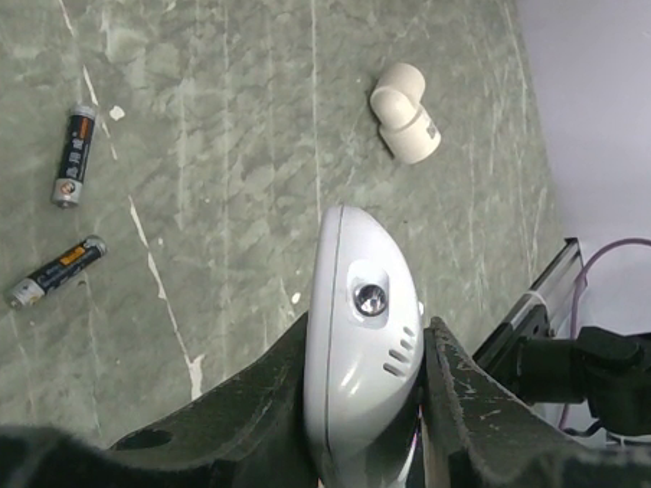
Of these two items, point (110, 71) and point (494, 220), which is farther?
point (494, 220)

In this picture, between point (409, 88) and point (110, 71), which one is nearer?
point (110, 71)

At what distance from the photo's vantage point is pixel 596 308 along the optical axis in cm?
81.2

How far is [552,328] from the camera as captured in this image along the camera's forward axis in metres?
0.691

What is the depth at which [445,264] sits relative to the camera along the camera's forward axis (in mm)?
523

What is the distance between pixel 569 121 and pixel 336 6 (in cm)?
44.0

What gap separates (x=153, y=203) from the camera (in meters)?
0.304

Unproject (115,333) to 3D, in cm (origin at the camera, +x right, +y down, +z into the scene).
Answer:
(-9.0, 3.9, 28.2)

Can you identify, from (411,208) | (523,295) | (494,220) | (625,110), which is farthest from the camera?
(625,110)

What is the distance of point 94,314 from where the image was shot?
27.6cm

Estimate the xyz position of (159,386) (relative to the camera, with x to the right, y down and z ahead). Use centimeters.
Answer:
(-7.5, 6.6, 29.6)

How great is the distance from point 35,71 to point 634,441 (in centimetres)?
51.9

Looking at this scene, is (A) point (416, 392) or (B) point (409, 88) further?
(B) point (409, 88)

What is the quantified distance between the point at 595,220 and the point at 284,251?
554mm

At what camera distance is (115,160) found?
0.292 m

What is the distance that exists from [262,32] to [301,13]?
0.043 metres

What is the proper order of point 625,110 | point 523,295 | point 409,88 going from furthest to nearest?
point 625,110, point 523,295, point 409,88

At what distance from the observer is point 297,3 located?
40.3cm

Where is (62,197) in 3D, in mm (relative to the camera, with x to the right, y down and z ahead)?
(-104, -18, 263)

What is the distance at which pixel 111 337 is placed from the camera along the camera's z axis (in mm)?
281

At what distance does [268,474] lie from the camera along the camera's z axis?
7.6cm

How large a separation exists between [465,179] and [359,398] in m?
0.490

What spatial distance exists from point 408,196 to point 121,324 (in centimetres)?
26.4
